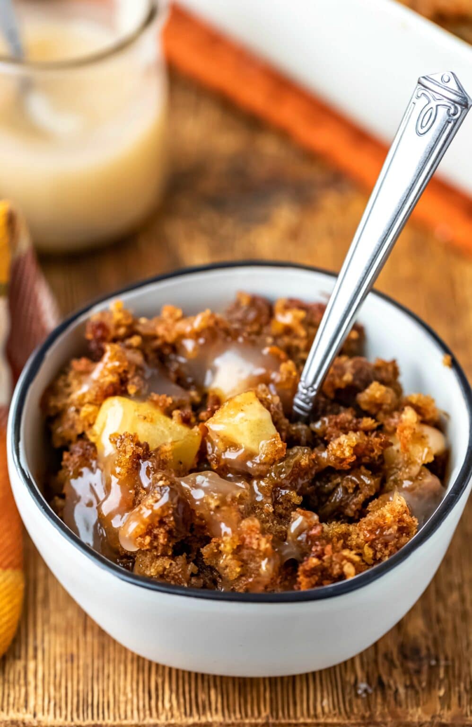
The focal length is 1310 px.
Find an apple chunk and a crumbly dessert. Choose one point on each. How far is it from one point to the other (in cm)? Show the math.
Apple chunk: at (144, 428), depth ≈ 33.6 cm
Crumbly dessert: at (237, 450), depth ≈ 32.8 cm
Gap across the image ≈ 2.4 cm
Depth gap = 33.6 - 32.8 = 0.8 cm
Total distance = √(gap across the image² + depth gap²) = √(2.4² + 0.8²) = 2.5 cm
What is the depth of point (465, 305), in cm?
45.5
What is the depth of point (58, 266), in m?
0.479
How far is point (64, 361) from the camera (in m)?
0.373
